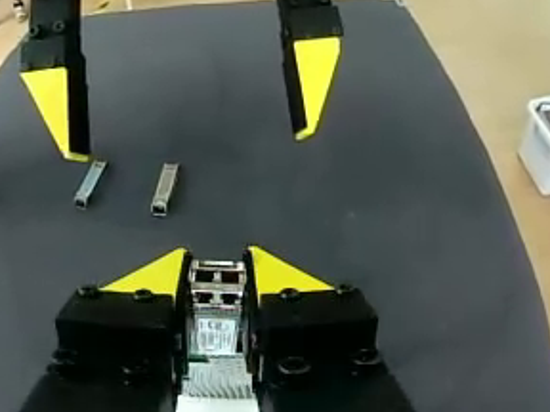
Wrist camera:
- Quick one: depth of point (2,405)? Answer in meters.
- 0.245 meters
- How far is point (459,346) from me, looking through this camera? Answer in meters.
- 0.282 meters
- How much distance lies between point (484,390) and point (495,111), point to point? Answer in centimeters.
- 150.7 centimeters
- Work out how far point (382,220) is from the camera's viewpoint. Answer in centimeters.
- 35.7 centimeters
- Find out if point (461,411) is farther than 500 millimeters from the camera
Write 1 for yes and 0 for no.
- 0
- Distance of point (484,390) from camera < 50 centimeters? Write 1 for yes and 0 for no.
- 1
